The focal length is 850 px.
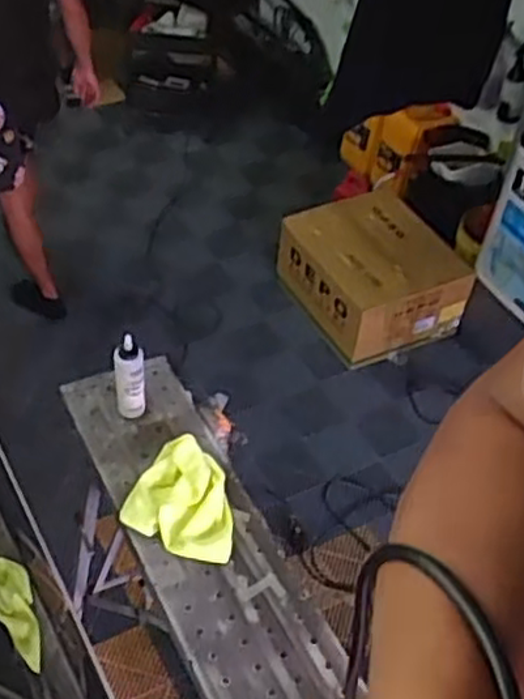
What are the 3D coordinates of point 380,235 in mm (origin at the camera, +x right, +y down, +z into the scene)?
(388, -369, 2876)

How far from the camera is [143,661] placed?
7.154ft

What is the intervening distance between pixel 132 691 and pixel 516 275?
157.2cm

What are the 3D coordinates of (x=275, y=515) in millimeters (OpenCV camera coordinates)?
(40, 504, 2543)

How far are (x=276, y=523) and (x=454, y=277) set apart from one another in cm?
97.9

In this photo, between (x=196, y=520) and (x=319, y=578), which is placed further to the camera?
(x=319, y=578)

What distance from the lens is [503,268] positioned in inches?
98.94

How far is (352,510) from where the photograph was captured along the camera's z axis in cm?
257.3

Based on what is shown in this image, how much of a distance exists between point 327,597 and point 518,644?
2112 mm

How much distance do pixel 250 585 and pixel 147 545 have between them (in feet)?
0.662

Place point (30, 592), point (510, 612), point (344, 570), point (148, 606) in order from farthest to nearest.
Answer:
point (344, 570) → point (148, 606) → point (30, 592) → point (510, 612)

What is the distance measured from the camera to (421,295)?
2.766m

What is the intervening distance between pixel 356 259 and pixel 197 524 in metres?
1.447

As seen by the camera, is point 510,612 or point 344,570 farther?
point 344,570

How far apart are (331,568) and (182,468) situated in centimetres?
100.6

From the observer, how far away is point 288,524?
2516 mm

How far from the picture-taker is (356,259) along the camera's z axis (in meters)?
2.748

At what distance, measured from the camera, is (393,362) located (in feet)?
9.346

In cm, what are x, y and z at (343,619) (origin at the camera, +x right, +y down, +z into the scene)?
(22.2, 73.9, 227.6)

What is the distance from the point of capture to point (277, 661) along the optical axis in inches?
53.41

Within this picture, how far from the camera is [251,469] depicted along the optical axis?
2.518m

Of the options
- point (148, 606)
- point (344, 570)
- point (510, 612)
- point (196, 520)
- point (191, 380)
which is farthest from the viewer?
point (191, 380)
